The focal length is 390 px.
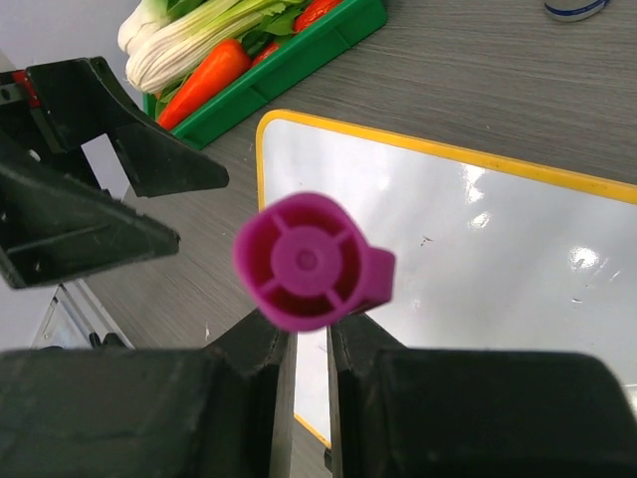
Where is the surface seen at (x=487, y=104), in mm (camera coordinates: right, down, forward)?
(152, -122, 352)

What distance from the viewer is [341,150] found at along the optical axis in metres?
0.218

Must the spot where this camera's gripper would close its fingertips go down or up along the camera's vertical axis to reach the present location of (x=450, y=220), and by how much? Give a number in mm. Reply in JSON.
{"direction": "up", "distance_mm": 27}

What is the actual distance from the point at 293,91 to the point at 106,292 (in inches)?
17.28

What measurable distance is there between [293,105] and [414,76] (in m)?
0.157

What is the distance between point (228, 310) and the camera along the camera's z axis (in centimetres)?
47.1

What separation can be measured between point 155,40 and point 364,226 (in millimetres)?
414

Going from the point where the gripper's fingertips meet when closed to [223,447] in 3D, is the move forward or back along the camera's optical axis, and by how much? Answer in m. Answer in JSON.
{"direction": "back", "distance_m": 0.106}

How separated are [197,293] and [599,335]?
0.446 metres

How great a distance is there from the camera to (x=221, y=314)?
1.565ft

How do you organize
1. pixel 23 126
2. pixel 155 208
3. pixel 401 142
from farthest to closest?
1. pixel 155 208
2. pixel 23 126
3. pixel 401 142

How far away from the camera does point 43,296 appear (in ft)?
2.324

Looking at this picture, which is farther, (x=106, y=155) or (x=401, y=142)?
(x=106, y=155)

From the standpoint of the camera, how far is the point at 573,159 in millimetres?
305

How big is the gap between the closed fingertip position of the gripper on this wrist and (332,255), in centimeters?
8.6

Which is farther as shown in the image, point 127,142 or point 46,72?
point 127,142

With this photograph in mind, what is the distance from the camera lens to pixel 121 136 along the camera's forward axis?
276 millimetres

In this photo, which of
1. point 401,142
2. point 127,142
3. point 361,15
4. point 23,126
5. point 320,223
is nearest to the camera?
point 320,223

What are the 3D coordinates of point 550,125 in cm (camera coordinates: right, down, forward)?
(19.1, -9.3, 31.9)

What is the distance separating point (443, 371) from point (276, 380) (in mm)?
34

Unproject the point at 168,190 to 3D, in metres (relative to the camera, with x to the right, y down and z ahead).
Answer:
(-0.115, -0.036, 0.295)

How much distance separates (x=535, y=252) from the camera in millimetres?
164

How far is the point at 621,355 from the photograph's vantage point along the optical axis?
0.155 meters

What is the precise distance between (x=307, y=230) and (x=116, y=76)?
70.5 centimetres

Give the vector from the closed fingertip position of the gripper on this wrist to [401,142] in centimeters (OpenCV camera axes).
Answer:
(4.3, -6.5, 4.0)

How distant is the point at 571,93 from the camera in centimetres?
31.6

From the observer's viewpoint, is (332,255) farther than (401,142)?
No
